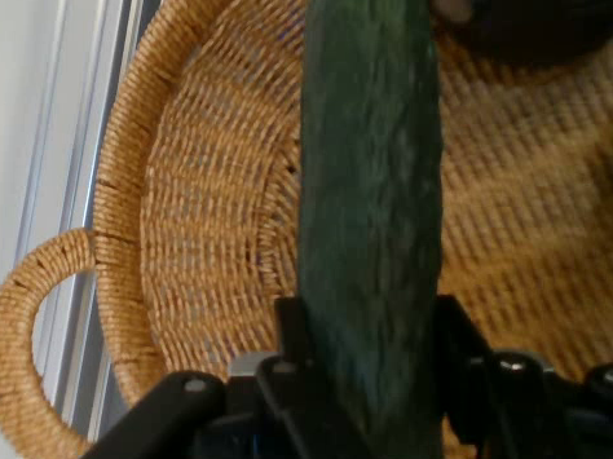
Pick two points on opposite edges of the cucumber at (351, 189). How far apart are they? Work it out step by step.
Actual span ≈ 2.9 cm
Opposite edges: (301, 189), (440, 189)
Span in pixels = 440 - 301 = 139 px
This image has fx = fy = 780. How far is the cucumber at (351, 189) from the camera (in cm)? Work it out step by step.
Depth = focal length · actual span / span in pixels = 780 · 2.9 / 139 = 16.3 cm
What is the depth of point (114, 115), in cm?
32.5
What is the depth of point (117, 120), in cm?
32.5
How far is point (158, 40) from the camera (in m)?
0.32
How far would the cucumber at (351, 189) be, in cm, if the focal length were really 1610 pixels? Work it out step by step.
Depth = focal length · actual span / span in pixels = 1610 · 2.9 / 139 = 33.6 cm
